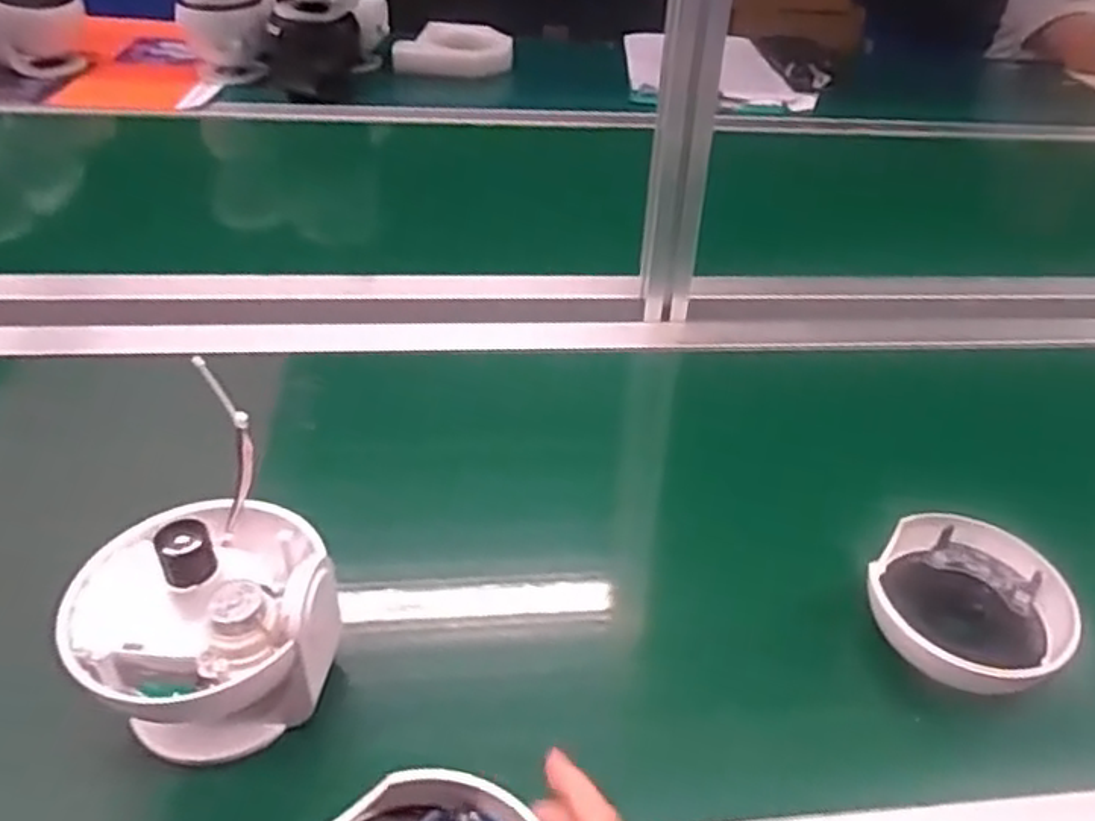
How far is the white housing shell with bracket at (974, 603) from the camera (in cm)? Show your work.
Edge pixels: (867, 600), (1078, 601)
Physical size: about 12.7 cm
Size in the image = sqrt((1078 - 867)^2 + (601 - 600)^2) = 211 px
Focal length: about 860 px
Distance from the camera = focal length * physical size / size in the image = 860 * 12.7 / 211 = 51.8 cm
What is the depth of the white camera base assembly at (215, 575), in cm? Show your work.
Edge pixels: (247, 413), (93, 695)
Physical size: about 16.1 cm
Size in the image = sqrt((247 - 93)^2 + (695 - 413)^2) = 321 px
Distance from the camera = focal length * physical size / size in the image = 860 * 16.1 / 321 = 43.1 cm
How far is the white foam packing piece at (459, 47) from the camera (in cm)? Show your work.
Edge pixels: (392, 47), (514, 54)
Physical size: about 18.3 cm
Size in the image = sqrt((514 - 392)^2 + (54 - 47)^2) = 122 px
Distance from the camera = focal length * physical size / size in the image = 860 * 18.3 / 122 = 129.0 cm
